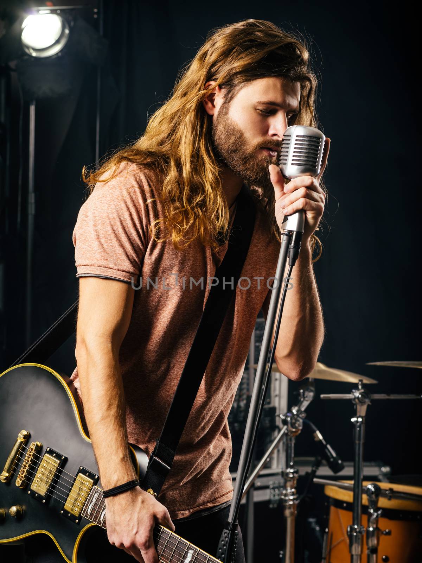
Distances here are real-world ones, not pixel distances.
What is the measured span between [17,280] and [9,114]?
93 centimetres

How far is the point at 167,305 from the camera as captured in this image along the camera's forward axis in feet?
4.80

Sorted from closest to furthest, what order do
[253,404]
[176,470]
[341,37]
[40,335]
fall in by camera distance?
[253,404], [176,470], [40,335], [341,37]

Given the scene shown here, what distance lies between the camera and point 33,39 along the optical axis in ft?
9.68

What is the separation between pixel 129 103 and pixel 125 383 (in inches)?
98.6

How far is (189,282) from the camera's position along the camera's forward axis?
1496 mm

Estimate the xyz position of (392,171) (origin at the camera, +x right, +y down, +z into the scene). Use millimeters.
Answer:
(1333, -805, 3930)

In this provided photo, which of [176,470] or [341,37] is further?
[341,37]

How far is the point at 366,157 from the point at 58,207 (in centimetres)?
222

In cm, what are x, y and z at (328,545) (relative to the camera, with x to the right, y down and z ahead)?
(77, 173, 351)

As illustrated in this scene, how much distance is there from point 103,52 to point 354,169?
6.28 feet

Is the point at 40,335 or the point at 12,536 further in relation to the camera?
the point at 40,335

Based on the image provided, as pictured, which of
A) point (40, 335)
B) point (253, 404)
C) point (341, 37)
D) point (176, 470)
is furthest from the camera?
point (341, 37)

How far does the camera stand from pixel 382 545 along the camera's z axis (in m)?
3.29

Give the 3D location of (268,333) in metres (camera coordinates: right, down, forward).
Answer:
(0.11, 0.10, 1.05)

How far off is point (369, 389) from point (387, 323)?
0.55 meters

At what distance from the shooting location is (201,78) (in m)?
1.73

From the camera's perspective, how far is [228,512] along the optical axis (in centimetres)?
159

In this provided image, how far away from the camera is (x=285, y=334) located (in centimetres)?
161

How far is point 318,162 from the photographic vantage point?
1212 mm

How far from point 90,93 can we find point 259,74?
79.5 inches

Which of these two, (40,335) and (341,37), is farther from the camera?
(341,37)

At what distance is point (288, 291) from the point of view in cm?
154
